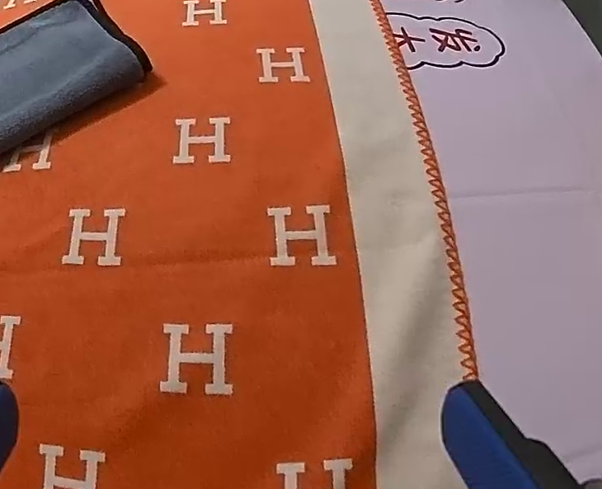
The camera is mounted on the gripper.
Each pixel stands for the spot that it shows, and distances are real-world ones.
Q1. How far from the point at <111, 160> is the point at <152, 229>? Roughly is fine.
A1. 3 in

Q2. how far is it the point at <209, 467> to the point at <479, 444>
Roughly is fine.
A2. 9 in

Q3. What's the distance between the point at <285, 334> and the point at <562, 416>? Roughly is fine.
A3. 8 in

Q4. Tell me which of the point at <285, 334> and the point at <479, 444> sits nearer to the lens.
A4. the point at <479, 444>

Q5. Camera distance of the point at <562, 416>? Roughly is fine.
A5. 12 in

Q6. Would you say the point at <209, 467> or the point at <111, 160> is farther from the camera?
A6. the point at <111, 160>

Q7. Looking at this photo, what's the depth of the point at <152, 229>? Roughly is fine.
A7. 14 in

